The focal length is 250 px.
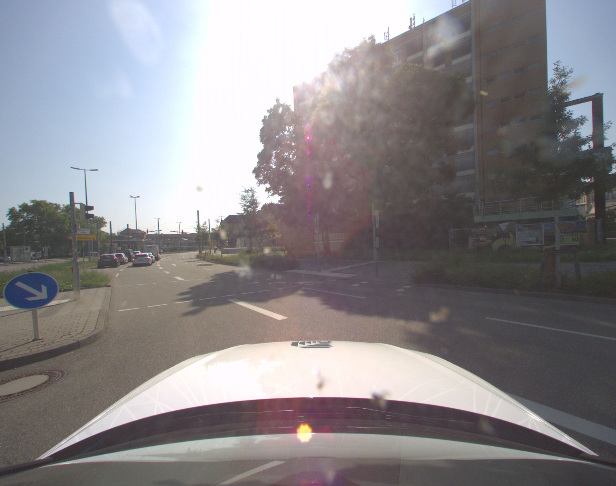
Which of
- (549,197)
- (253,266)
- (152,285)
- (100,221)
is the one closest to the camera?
(100,221)

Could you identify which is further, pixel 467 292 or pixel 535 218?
pixel 535 218

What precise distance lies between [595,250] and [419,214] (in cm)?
966

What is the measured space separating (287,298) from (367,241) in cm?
2994

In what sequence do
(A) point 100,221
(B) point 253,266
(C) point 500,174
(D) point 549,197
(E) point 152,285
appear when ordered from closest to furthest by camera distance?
(A) point 100,221 < (D) point 549,197 < (C) point 500,174 < (E) point 152,285 < (B) point 253,266

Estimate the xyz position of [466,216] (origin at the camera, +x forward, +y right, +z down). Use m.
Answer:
(24.61, 15.66, -2.54)

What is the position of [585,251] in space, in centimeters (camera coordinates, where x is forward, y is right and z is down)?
(1237, 1382, 45)

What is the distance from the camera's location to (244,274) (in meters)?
15.8

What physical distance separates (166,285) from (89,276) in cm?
748

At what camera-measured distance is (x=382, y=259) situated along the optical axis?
18.7 m

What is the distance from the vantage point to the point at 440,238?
83.2 feet

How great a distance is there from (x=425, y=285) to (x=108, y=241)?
9.34m

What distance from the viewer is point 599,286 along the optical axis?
617cm

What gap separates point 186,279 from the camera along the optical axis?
1374 centimetres

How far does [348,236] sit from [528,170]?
29.9m

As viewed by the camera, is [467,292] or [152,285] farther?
[152,285]

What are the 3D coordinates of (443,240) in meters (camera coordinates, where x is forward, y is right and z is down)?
(25.18, 13.76, -0.28)

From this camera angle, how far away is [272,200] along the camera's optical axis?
29616 mm

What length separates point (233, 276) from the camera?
14.8m

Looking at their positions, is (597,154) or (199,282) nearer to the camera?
(597,154)

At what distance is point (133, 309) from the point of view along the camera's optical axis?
6.62 metres

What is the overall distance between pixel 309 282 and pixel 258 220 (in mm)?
12684

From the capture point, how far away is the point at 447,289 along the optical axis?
824 centimetres
